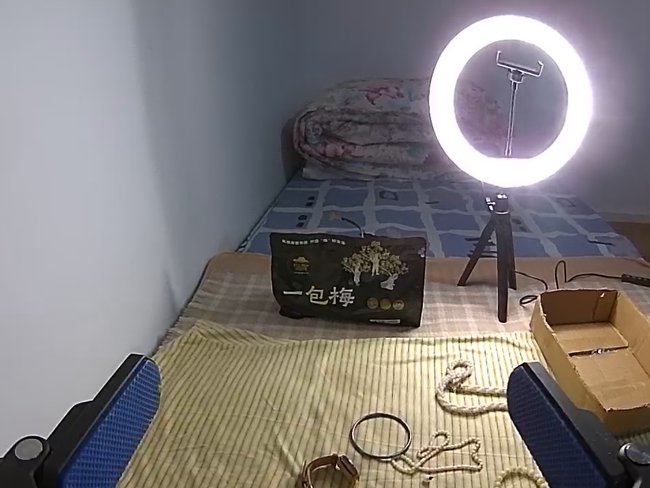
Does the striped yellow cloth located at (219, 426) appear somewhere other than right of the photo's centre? Yes.
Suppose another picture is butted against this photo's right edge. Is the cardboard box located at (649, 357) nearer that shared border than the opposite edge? Yes.
